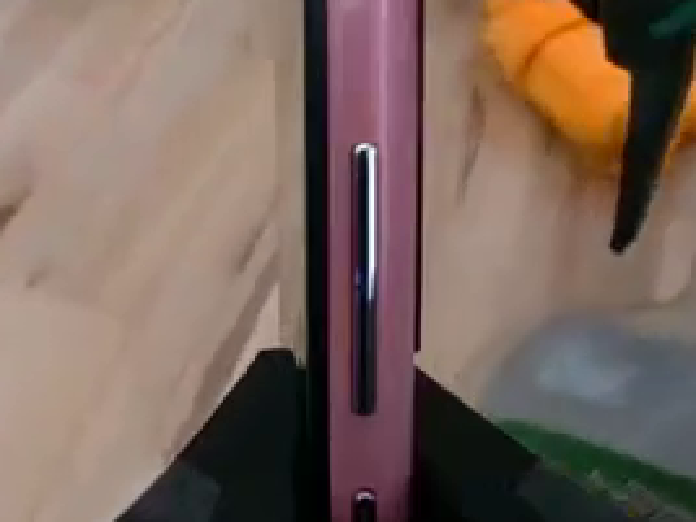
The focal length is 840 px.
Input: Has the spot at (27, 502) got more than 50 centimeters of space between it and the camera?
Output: no
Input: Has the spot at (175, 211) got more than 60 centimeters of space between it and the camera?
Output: no
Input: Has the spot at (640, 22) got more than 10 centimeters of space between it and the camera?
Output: yes
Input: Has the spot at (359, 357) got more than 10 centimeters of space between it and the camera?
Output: no
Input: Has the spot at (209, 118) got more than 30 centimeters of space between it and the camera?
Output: yes
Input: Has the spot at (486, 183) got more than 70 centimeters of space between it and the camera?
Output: no
